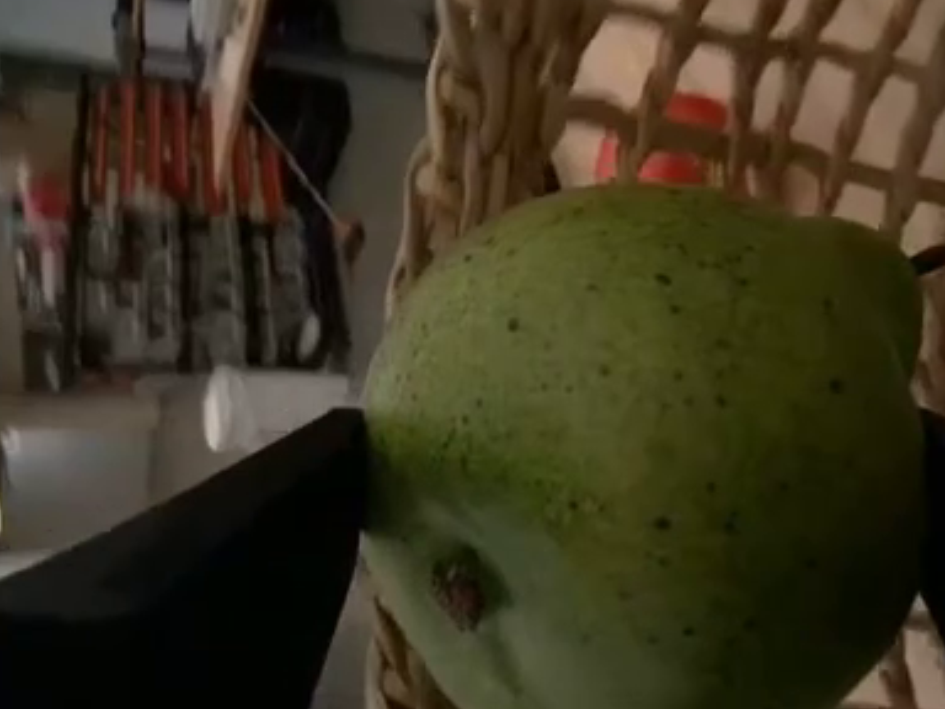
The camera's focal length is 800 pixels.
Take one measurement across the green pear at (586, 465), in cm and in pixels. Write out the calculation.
Real span ~ 6.3 cm
Edge pixels: (372, 465), (921, 465)
Span in the image = 921 - 372 = 549 px
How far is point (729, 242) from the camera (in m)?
0.088
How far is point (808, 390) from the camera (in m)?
0.080
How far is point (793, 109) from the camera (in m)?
0.207
